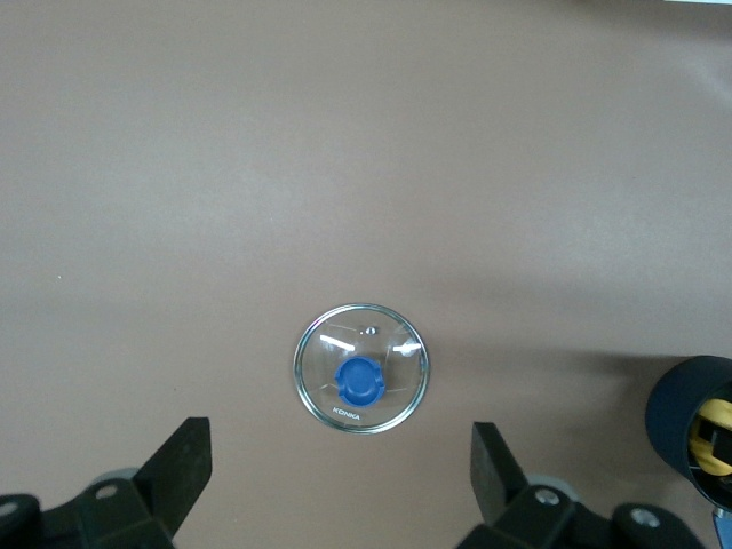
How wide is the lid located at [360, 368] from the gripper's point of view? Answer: 174 mm
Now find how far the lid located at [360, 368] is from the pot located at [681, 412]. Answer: 374 mm
